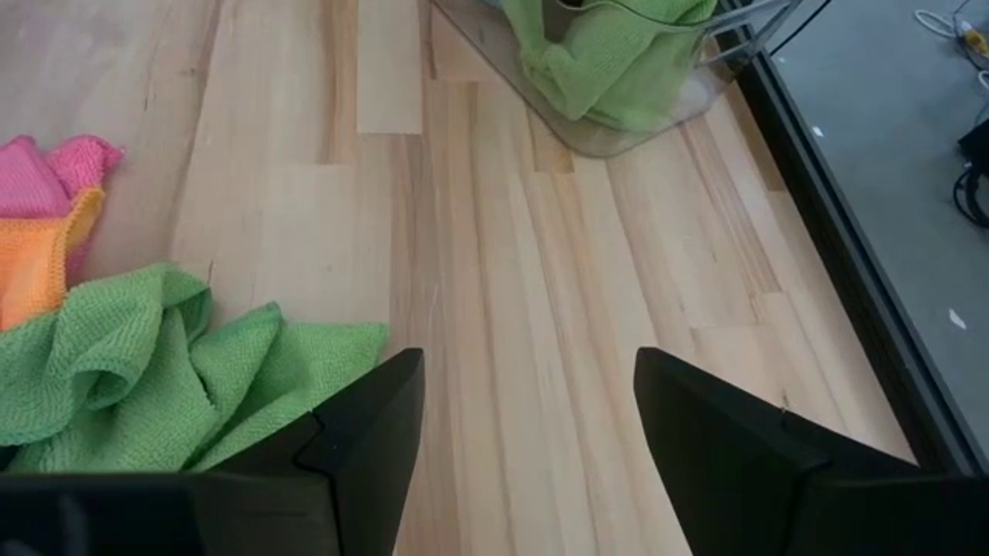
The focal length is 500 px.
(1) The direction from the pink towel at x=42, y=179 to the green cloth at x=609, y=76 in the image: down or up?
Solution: up
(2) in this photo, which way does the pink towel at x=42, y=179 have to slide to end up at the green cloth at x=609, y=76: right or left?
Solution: right
